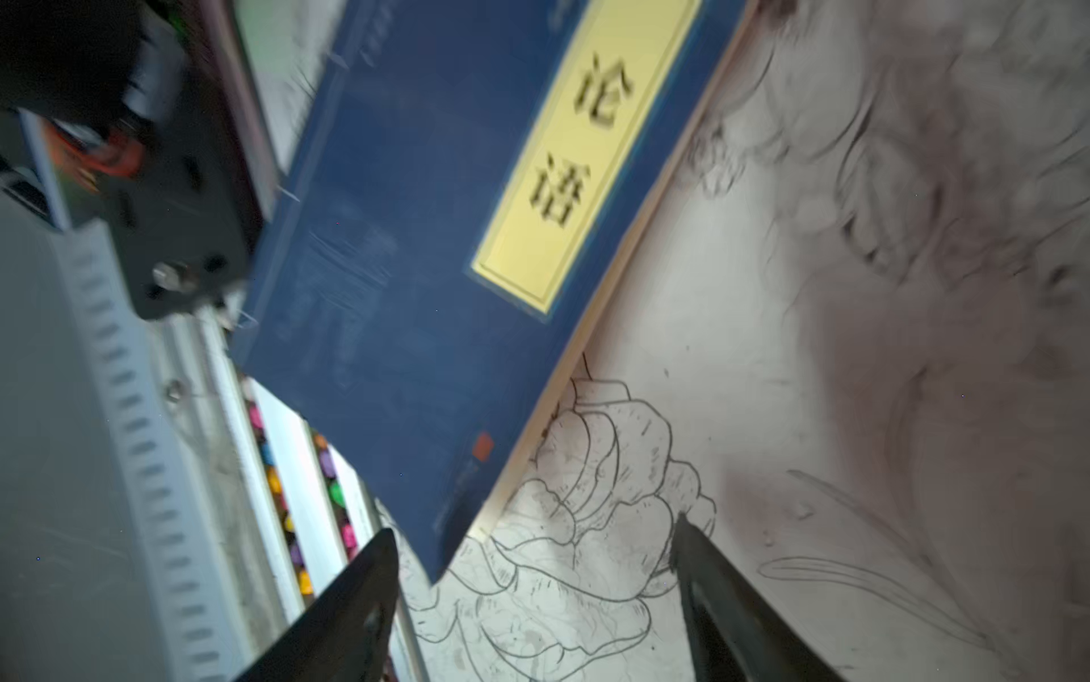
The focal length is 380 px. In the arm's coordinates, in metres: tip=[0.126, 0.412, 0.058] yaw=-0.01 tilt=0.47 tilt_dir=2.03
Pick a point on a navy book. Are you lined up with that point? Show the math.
Navy book: at (501, 121)
Spot straight below the gripper: (561, 467)
Gap right in the image ≈ -0.014 m
Gap up in the image ≈ 0.108 m
Image right, in the arm's axes = (cos(yaw), sin(yaw)) = (cos(-0.01), sin(-0.01)) = (1.000, -0.010)
Image up, in the arm's axes = (-sin(yaw), cos(yaw)) = (0.010, 1.000)
Move = gap right × image right + gap up × image up = -0.014 × (1.000, -0.010) + 0.108 × (0.010, 1.000) = (-0.013, 0.108) m
Target = tip + move = (0.126, 0.412) + (-0.013, 0.108) = (0.113, 0.520) m
Distance to move = √((-0.013)² + 0.108²) = 0.109 m
Lined up (within 0.02 m)? 0.109 ≥ 0.02, so no
